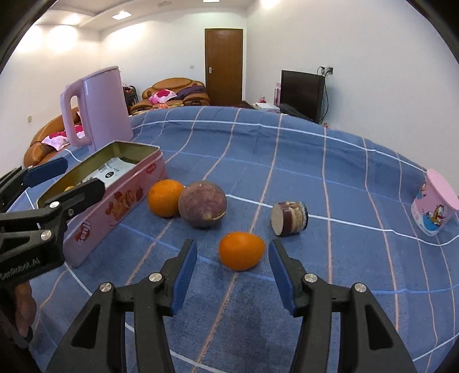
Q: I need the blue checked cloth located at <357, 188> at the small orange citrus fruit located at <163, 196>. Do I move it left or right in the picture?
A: Left.
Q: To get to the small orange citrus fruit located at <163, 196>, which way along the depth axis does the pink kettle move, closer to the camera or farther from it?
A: Closer.
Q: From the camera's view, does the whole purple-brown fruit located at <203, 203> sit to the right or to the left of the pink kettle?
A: Right.
